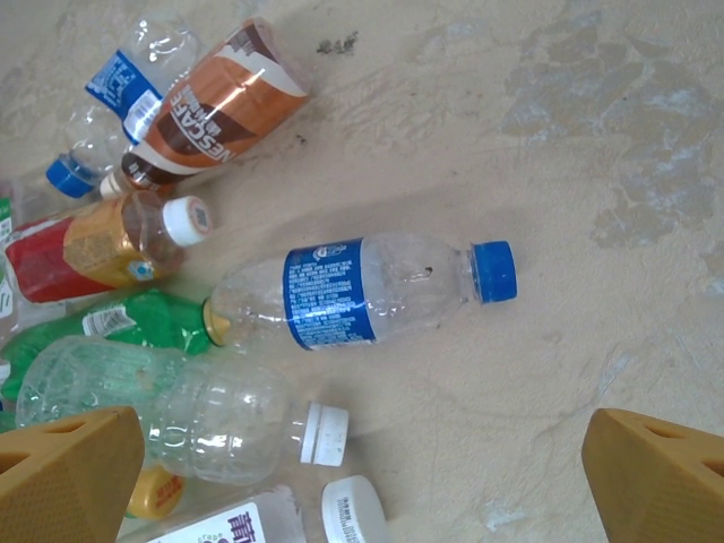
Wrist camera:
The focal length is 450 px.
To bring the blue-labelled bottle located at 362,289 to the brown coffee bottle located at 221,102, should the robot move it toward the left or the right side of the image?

Left.

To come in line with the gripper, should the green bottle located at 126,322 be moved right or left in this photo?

Right.

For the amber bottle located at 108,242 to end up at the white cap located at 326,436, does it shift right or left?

Right.

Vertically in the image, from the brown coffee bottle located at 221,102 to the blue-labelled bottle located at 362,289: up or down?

Down.

